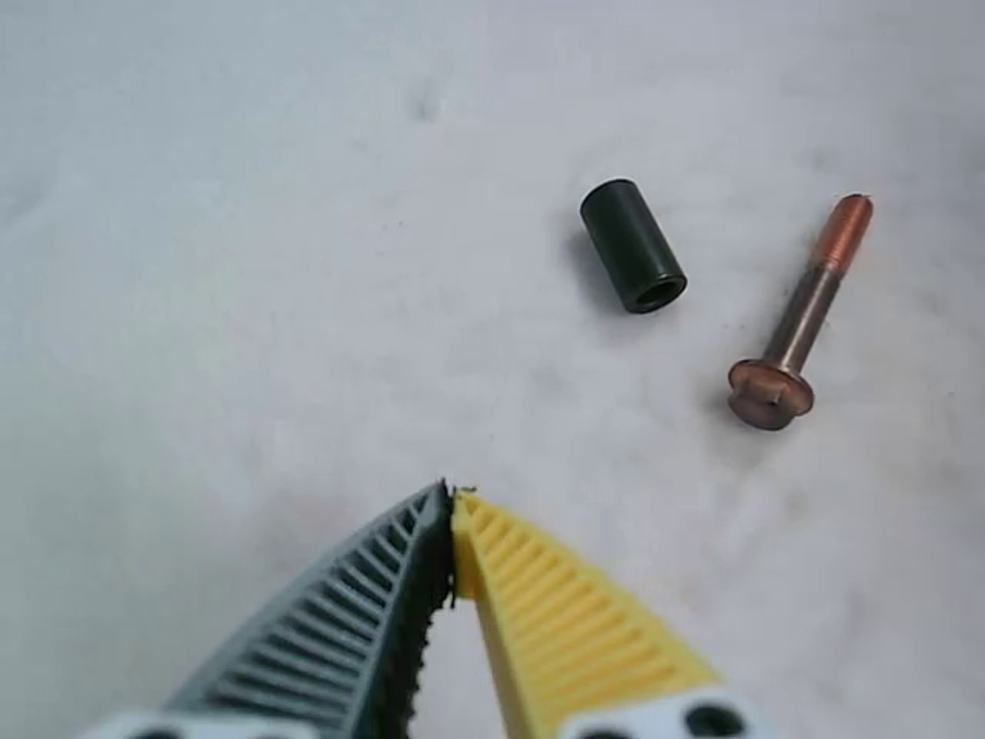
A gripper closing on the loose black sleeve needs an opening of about 18 millimeters.
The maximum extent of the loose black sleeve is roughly 38 millimeters.
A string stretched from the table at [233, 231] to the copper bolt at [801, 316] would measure 174 millimeters.
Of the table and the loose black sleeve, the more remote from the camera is the table.
